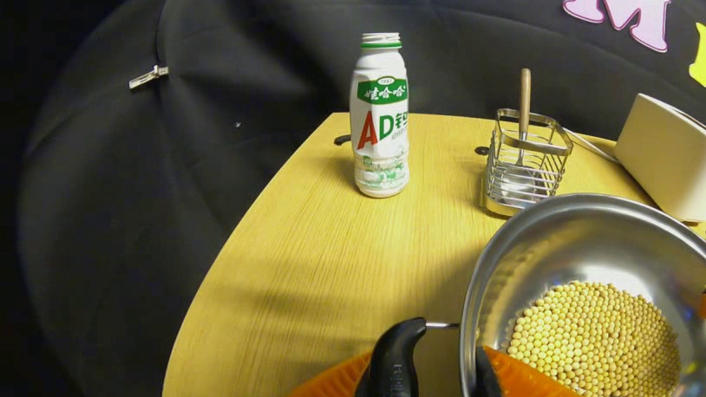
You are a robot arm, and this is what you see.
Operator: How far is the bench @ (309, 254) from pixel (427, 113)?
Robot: Around 50.4 cm.
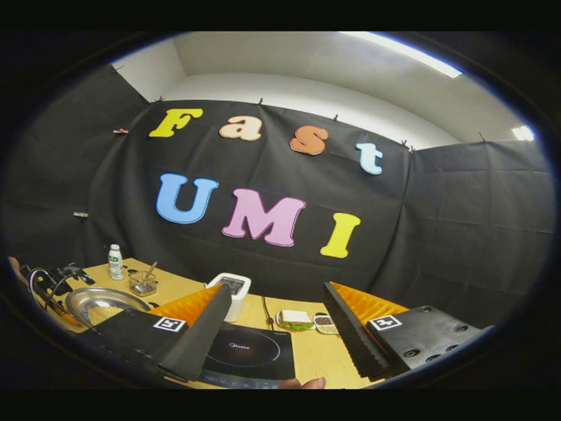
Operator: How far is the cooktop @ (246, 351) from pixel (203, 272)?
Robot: Around 63.9 cm.
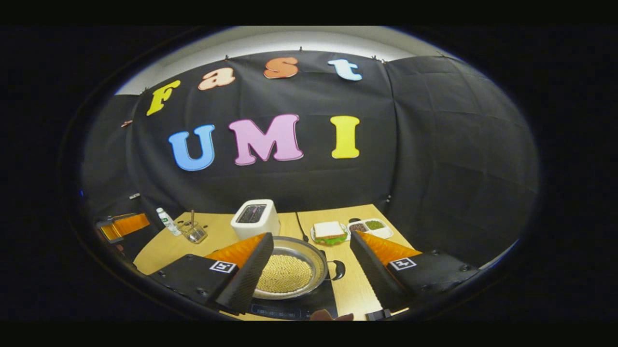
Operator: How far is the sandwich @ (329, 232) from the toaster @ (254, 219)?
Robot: Around 26.7 cm.
